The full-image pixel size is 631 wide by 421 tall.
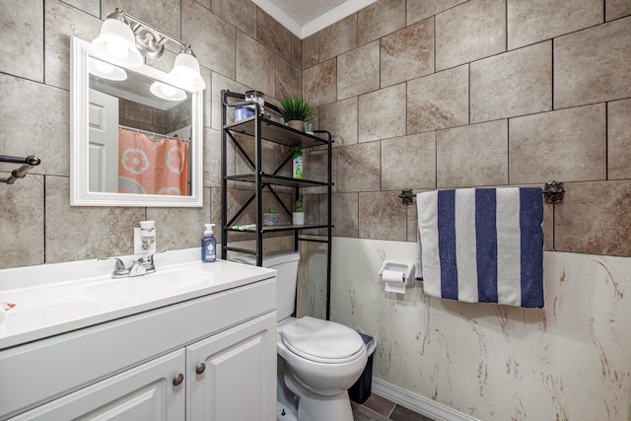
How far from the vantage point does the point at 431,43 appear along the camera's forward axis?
5.03 ft

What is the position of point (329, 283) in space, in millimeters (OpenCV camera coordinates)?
(95, 484, 1825)

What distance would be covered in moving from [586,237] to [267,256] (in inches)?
58.1

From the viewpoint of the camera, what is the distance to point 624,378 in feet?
3.58

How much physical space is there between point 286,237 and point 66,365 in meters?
1.36

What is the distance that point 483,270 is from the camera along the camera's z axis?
4.24ft

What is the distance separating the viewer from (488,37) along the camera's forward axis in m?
1.37

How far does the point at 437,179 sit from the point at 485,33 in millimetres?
755

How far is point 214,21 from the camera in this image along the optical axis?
5.00 ft

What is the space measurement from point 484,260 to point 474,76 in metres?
0.92

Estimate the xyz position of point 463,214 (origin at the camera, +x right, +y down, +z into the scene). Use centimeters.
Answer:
(72, 2, 134)

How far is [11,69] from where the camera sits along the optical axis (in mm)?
936

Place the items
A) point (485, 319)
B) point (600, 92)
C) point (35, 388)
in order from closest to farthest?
point (35, 388), point (600, 92), point (485, 319)

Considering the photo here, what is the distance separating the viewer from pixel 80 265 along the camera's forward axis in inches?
42.1

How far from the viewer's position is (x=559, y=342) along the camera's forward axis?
120 centimetres

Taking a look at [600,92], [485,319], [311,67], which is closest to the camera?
[600,92]

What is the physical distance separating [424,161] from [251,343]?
4.14ft

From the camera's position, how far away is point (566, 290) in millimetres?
1193

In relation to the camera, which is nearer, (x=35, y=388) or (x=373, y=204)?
(x=35, y=388)

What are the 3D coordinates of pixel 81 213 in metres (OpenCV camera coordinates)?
(-0.92, 0.01, 1.08)

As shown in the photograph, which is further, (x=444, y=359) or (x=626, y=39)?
(x=444, y=359)

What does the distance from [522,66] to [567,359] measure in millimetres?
1323

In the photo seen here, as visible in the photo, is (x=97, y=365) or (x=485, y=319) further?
(x=485, y=319)
